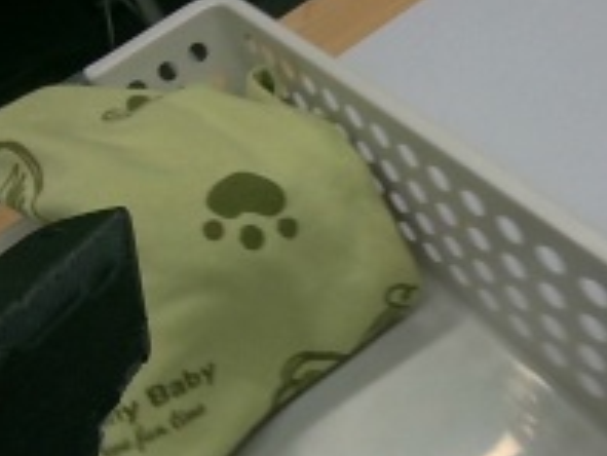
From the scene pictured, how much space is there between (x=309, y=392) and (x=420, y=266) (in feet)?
0.208

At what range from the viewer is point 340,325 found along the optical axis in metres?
0.229

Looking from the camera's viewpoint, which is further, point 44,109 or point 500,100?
point 500,100

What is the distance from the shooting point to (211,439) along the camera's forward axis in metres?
0.214

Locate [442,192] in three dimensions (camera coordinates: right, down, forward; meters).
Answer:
(0.043, -0.011, 0.201)

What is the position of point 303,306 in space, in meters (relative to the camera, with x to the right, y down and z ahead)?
(0.001, 0.026, 0.223)

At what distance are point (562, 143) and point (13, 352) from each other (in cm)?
25.6

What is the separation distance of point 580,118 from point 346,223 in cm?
13.1

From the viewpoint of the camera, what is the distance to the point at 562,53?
0.316 m

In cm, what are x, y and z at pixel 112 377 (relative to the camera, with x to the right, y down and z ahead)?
(-2.4, 1.9, 8.7)

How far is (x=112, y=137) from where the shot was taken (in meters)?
0.234

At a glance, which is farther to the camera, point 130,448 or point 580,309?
point 130,448

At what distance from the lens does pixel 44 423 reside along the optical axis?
0.074 metres

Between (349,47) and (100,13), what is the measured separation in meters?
1.472

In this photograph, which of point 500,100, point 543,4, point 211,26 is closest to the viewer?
point 211,26

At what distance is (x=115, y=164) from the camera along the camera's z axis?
0.225 metres

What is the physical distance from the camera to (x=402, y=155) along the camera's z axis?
0.210m

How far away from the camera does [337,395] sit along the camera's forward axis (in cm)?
23.4

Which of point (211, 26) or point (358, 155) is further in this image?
point (211, 26)

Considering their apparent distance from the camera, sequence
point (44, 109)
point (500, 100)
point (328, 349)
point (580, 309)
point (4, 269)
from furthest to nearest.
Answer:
point (500, 100) → point (44, 109) → point (328, 349) → point (580, 309) → point (4, 269)

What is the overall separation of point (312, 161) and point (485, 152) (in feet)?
0.327

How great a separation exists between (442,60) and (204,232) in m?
0.189

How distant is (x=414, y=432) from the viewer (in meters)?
0.216
